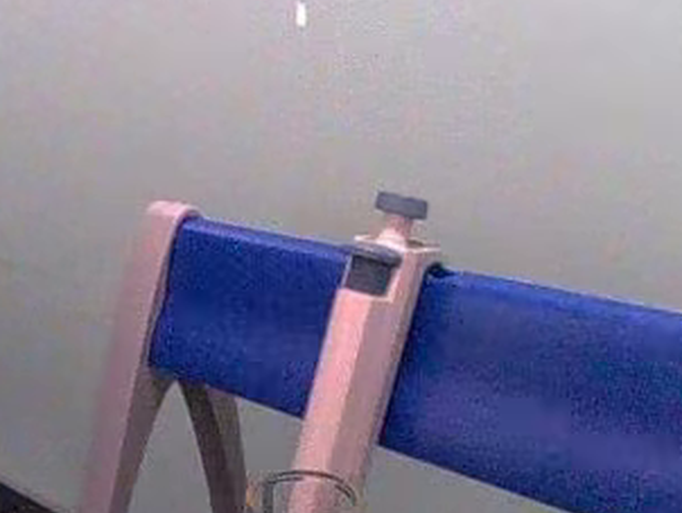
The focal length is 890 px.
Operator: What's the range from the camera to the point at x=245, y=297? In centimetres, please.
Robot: About 36.7 cm
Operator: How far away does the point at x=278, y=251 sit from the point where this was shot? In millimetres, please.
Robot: About 362 mm
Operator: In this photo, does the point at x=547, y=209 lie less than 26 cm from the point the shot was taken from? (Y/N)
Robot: N
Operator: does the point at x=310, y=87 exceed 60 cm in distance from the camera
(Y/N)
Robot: N
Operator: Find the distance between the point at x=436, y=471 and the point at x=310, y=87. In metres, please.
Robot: About 0.210 m
